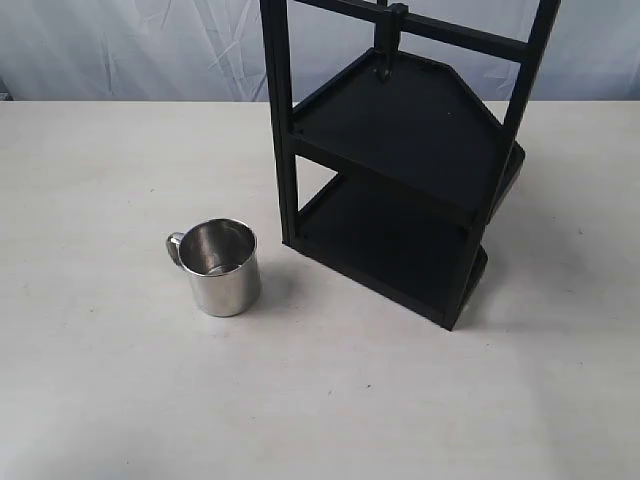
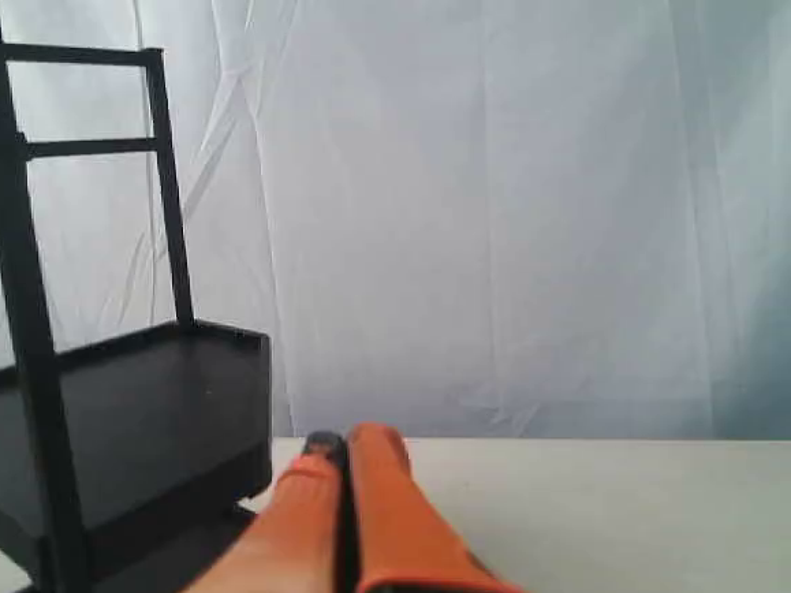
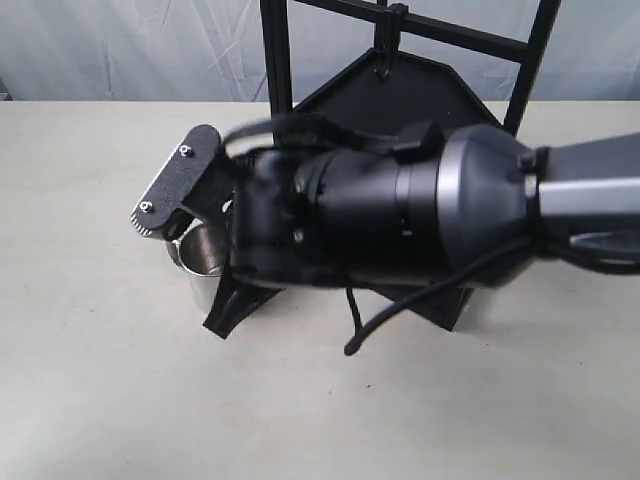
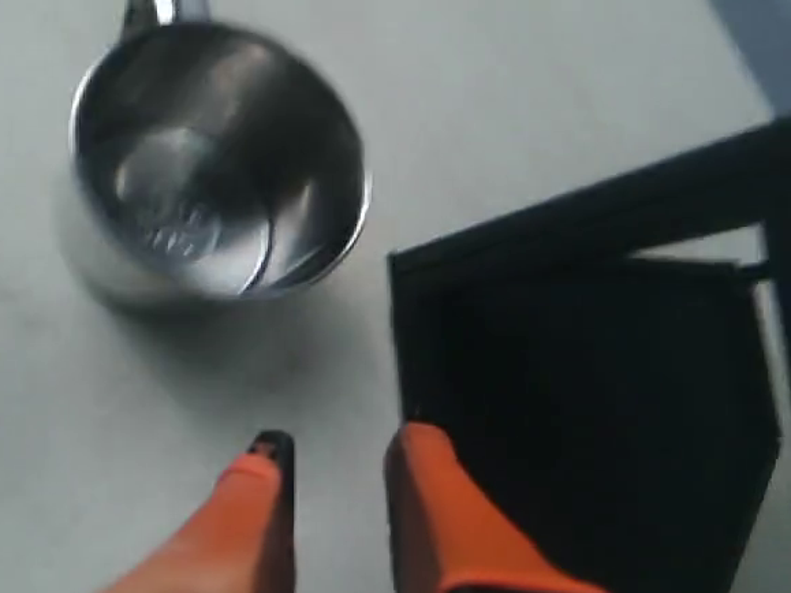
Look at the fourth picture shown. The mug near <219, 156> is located fifteen centimetres from the end effector's fingertips.
